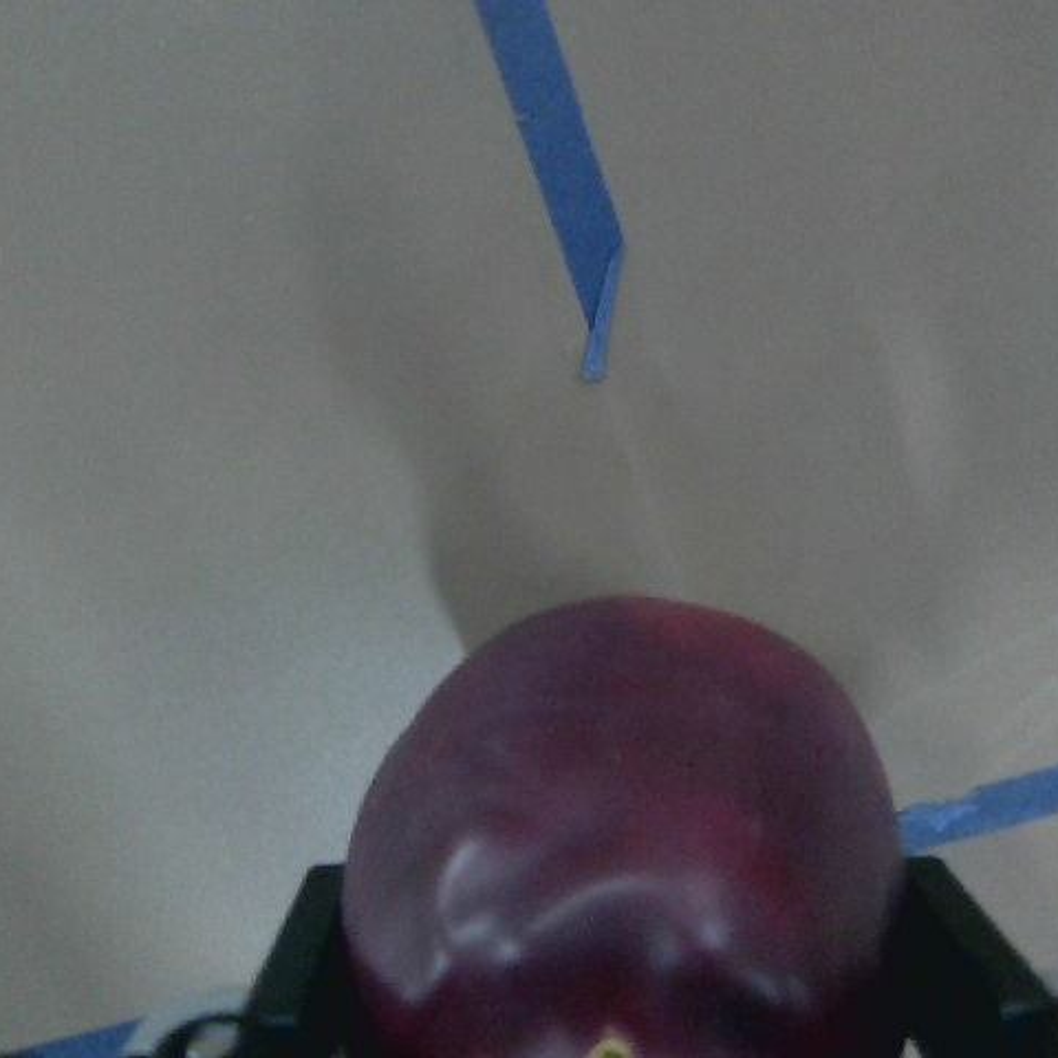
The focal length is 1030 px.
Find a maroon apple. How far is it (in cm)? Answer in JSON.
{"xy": [624, 849], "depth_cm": 11.5}
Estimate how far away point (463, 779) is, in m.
0.13
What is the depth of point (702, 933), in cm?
11.1
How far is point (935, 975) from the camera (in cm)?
13.1
